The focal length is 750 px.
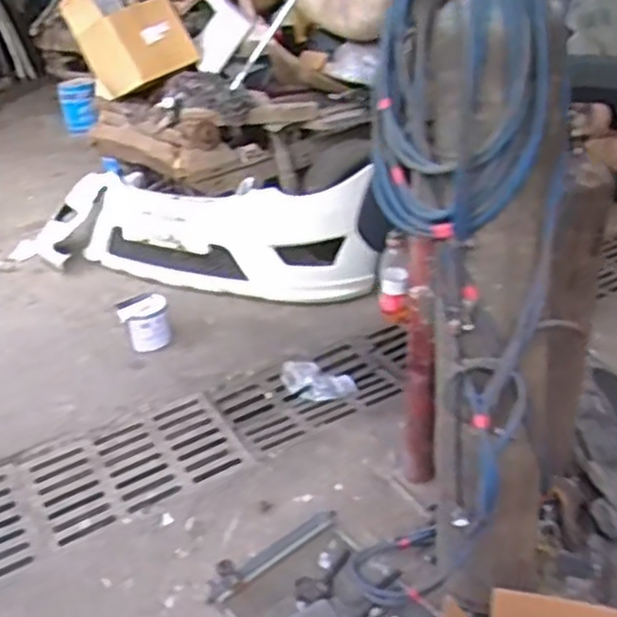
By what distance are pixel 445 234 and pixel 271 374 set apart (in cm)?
139.1

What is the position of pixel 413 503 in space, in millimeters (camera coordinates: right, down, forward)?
(264, 488, 1898)

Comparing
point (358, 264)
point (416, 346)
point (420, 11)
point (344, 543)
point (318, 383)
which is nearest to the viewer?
point (420, 11)

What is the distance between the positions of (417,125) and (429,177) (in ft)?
0.334

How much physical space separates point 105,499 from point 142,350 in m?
0.689

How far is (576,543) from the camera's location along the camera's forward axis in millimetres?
1798

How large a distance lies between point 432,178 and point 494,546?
0.711 m

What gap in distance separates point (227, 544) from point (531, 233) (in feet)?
3.741

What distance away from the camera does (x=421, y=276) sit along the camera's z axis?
157.9 centimetres

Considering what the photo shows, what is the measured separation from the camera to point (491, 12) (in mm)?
1137

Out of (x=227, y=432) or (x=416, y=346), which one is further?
(x=227, y=432)

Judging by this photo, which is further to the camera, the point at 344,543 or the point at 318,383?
the point at 318,383

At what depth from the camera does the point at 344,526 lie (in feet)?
6.330

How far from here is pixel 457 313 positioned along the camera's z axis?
133.8 centimetres

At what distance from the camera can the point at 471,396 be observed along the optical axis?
137.3cm

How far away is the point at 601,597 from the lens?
5.557ft

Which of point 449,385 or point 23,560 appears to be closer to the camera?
point 449,385

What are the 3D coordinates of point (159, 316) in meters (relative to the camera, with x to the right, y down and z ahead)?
(-0.535, 0.028, 2.721)

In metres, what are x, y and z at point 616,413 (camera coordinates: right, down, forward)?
(0.934, 0.318, 2.265)

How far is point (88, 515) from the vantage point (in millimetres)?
2121

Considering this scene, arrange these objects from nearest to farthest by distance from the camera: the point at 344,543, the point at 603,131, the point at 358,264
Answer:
1. the point at 603,131
2. the point at 344,543
3. the point at 358,264

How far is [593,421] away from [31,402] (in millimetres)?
1766

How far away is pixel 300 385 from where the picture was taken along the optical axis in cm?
256.1
